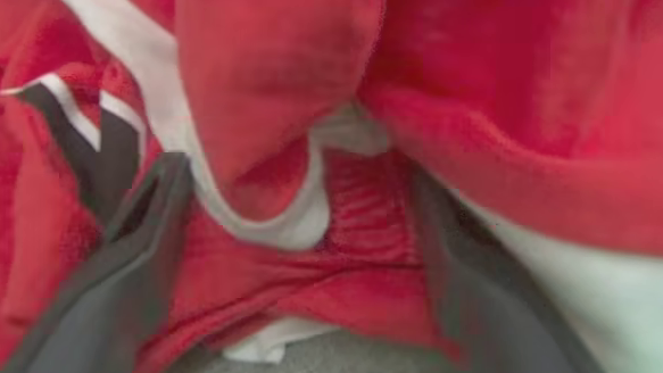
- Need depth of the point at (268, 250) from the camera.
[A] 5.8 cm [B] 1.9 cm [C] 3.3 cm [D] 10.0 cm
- D
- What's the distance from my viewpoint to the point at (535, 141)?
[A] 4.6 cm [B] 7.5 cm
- B
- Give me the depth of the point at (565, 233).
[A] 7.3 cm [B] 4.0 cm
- A
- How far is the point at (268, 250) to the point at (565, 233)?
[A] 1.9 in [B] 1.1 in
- A
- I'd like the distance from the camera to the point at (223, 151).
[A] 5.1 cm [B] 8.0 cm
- B
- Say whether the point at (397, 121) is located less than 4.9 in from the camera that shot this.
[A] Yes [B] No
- A
